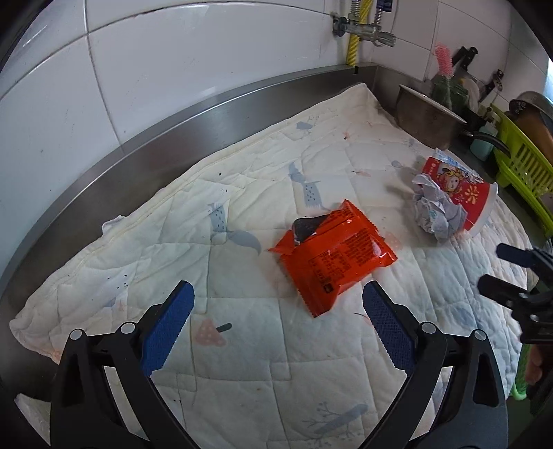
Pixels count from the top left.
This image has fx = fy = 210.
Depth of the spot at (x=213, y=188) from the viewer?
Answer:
0.205 metres
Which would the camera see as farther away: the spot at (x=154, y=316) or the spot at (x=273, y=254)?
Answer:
the spot at (x=273, y=254)
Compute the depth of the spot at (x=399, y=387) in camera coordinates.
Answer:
0.124 metres
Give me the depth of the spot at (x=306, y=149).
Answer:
0.307 metres
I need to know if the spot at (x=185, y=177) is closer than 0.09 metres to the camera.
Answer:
no
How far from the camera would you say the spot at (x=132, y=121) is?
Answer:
0.132 metres
